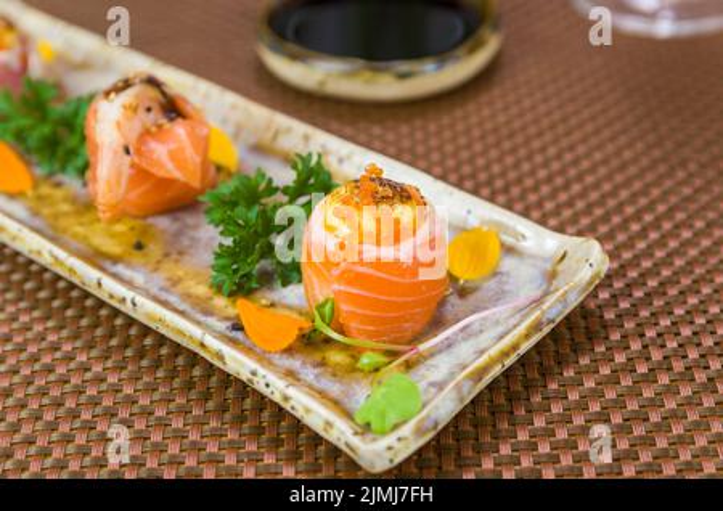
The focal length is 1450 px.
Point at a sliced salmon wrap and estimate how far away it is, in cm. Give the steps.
Position in the image: (376, 259)
Edges: (360, 179), (394, 343)
Size in the image = √((394 - 360)² + (343 - 179)²) = 167 px
Actual size ≈ 4.6 cm
Depth = focal length × actual size / size in the image = 1450 × 4.6 / 167 = 39.9 cm
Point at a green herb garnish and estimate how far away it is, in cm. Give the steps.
Position in the image: (259, 224)
Edges: (216, 288), (306, 155)
Size in the image = √((306 - 216)² + (288 - 155)²) = 161 px
Actual size ≈ 4.8 cm
Depth = focal length × actual size / size in the image = 1450 × 4.8 / 161 = 43.2 cm
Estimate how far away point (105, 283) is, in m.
0.42
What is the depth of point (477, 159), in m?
0.51
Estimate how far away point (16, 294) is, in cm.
44.7
